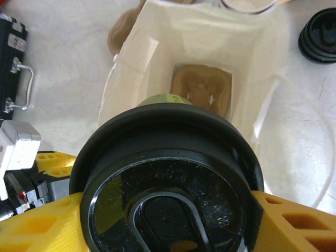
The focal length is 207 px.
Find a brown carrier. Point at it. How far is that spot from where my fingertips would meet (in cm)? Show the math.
Where the fingertips would meet: at (168, 204), depth ≈ 9.3 cm
Brown carrier: at (202, 89), depth ≈ 39.9 cm
Ahead = object depth - fingertip depth = 39.9 - 9.3 = 30.6 cm
Right of the fingertips ≈ 7.0 cm
Down from the fingertips ≈ -10.6 cm
Distance = sqrt(ahead^2 + right^2 + down^2) = sqrt(30.6^2 + 7.0^2 + (-10.6)^2) = 33.1 cm
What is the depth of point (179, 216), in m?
0.08
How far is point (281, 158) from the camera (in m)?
0.40
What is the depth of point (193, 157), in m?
0.07
